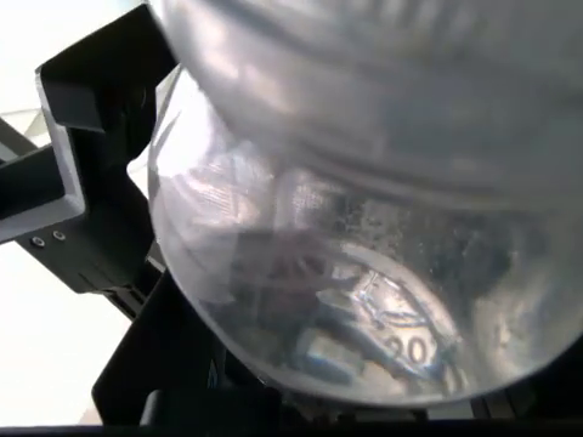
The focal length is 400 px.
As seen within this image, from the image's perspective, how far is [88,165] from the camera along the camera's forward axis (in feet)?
0.733

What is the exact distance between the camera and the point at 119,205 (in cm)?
26.1

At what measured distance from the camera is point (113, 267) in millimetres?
288

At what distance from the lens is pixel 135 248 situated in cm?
28.6

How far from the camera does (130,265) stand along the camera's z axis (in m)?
0.293
